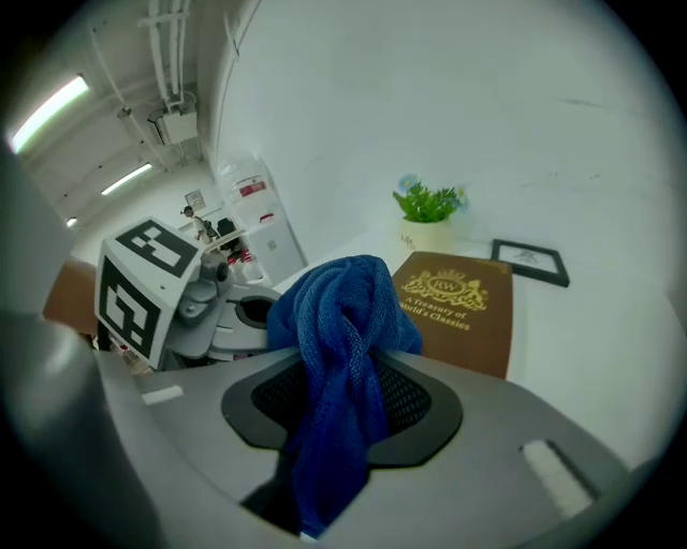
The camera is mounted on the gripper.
the spot at (429, 285) camera distance:
0.18 m
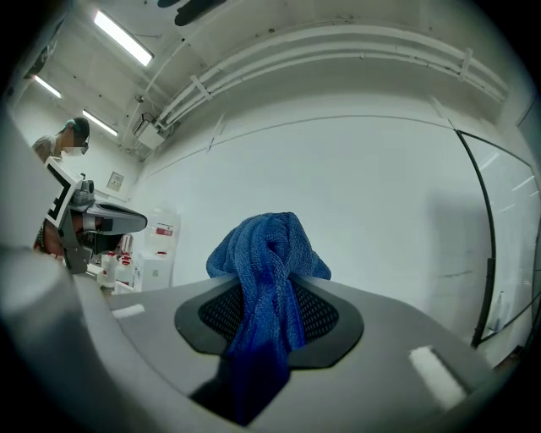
the spot at (330, 244) camera distance:
0.57 m
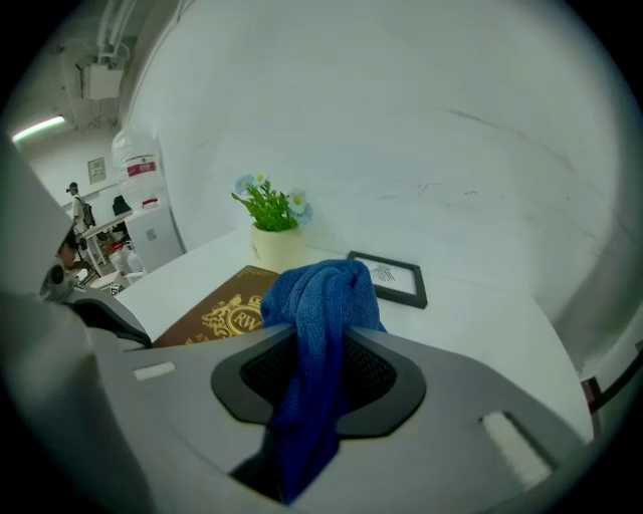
the spot at (229, 245) camera distance:
0.35 m
